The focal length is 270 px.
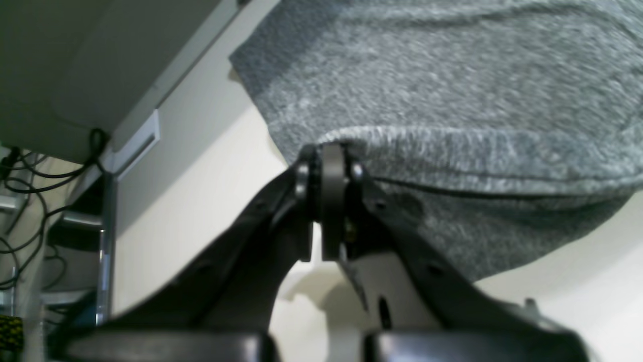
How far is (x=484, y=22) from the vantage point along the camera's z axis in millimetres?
190

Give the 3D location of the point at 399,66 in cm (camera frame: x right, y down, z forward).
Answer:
(5.9, -9.5, 22.1)

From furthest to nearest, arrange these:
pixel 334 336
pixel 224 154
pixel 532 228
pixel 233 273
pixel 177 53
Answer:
pixel 177 53, pixel 224 154, pixel 334 336, pixel 532 228, pixel 233 273

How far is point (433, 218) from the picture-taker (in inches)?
6.14

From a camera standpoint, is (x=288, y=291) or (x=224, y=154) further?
(x=224, y=154)

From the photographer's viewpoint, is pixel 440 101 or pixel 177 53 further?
pixel 177 53

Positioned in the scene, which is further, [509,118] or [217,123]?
[217,123]

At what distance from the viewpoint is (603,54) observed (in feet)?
0.485

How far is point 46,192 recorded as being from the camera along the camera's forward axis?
628mm

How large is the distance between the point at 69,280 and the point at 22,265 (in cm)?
32.8

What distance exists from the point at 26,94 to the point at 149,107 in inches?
6.52

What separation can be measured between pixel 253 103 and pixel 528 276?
0.290 metres

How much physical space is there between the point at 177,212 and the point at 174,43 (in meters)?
0.282

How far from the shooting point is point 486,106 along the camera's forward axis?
175 millimetres

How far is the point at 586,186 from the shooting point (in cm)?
12.1

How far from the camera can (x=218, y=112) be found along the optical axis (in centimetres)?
34.8

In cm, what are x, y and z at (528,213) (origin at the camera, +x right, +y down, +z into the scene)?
(10.0, 1.5, 13.5)

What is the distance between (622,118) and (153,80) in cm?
57.4

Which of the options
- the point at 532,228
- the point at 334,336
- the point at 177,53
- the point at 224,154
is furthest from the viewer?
the point at 177,53

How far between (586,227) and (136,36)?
0.550 metres

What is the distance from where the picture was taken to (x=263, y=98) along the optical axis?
304 mm

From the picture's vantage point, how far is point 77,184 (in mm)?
524

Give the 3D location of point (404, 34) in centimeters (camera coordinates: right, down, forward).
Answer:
(6.4, -12.4, 22.6)
